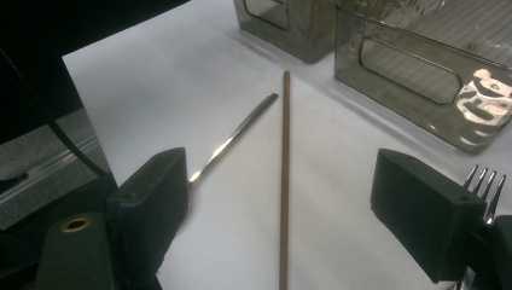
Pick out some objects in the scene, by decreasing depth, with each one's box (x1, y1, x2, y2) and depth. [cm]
- clear gray plastic bin: [234, 0, 337, 63]; 27.6 cm
- clear gray plastic bin: [334, 0, 512, 153]; 17.9 cm

